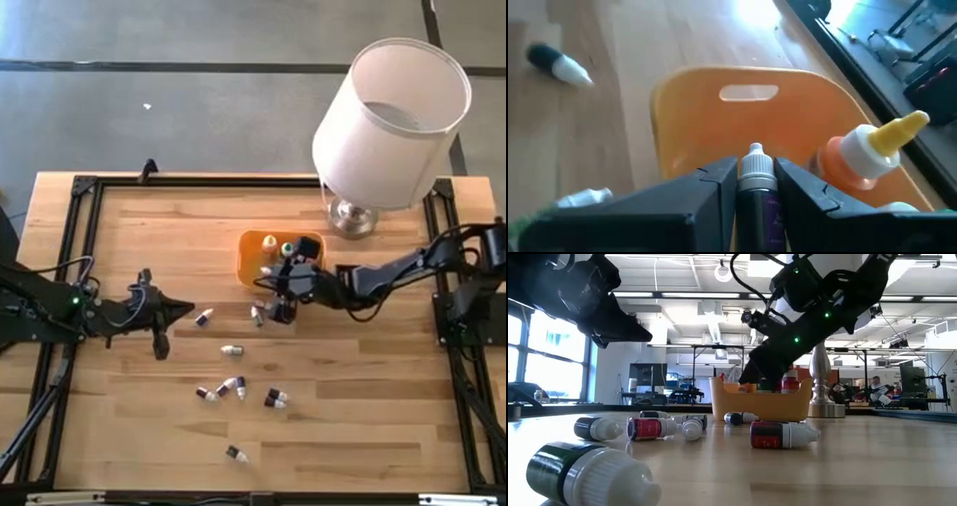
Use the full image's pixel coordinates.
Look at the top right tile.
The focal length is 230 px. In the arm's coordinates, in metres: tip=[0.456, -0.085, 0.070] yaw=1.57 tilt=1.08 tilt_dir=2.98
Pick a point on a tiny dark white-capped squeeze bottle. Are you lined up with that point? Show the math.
Tiny dark white-capped squeeze bottle: pixel (755, 183)
Spot straight below the gripper: (758, 164)
Gap right in the picture ≈ -0.007 m
Gap up in the picture ≈ -0.016 m
Picture right, in the arm's axes = (cos(yaw), sin(yaw)) = (cos(1.57), sin(1.57)) = (0.001, 1.000)
Picture up, in the arm's axes = (-sin(yaw), cos(yaw)) = (-1.000, 0.001)
Move = gap right * picture right + gap up * picture up = -0.007 * (0.001, 1.000) + (-0.016) * (-1.000, 0.001) = (0.016, -0.007) m
New position = tip + move = (0.456, -0.085) + (0.016, -0.007) = (0.472, -0.092) m
Length of the move = sqrt(0.016^2 + (-0.007)^2) = 0.017 m
Lined up (within 0.02 m)? 0.017 < 0.02, so yes
